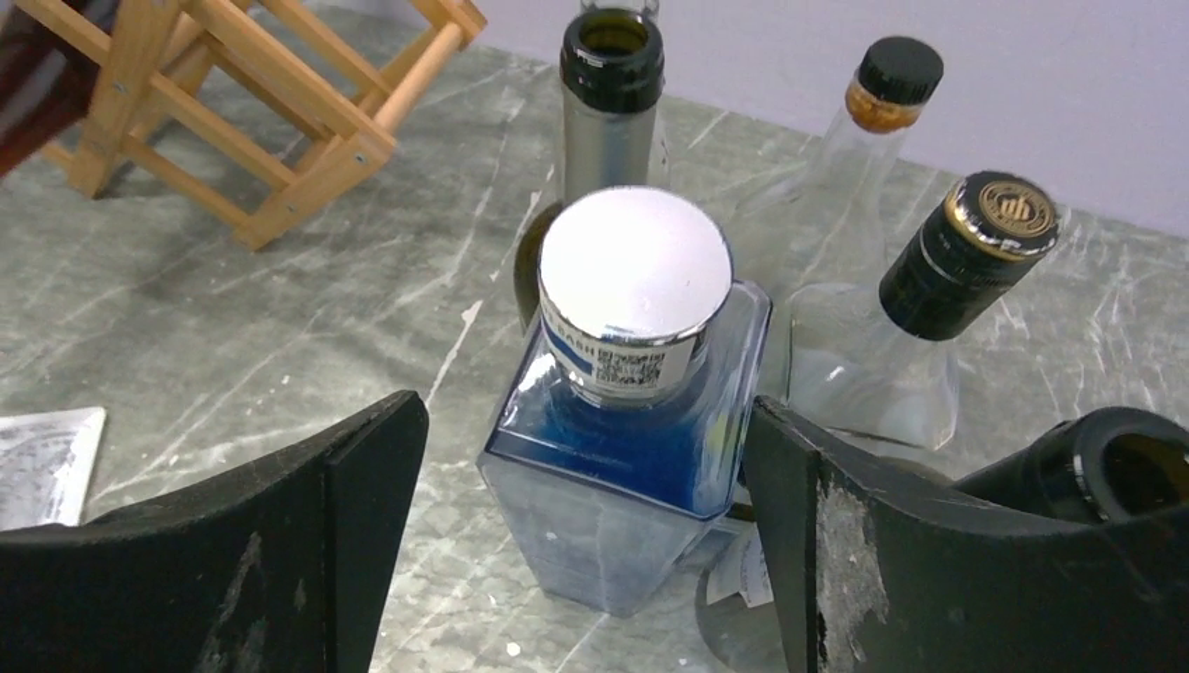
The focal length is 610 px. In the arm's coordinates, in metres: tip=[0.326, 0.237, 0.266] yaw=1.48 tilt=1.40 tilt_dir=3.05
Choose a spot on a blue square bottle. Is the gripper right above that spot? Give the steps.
Blue square bottle: at (631, 421)
Spot straight below the gripper: (582, 409)
Error right in the picture ≈ 0.012 m
Error up in the picture ≈ -0.008 m
Picture right, in the arm's axes = (cos(yaw), sin(yaw)) = (cos(1.48), sin(1.48)) = (0.091, 0.996)
Picture up, in the arm's axes = (-sin(yaw), cos(yaw)) = (-0.996, 0.091)
Move = error right * picture right + error up * picture up = 0.012 * (0.091, 0.996) + (-0.008) * (-0.996, 0.091) = (0.009, 0.011) m
New position = tip + move = (0.326, 0.237) + (0.009, 0.011) = (0.335, 0.248) m
Distance to move = sqrt(0.009^2 + 0.011^2) = 0.014 m
Lined up (within 0.02 m)? 0.014 < 0.02, so yes
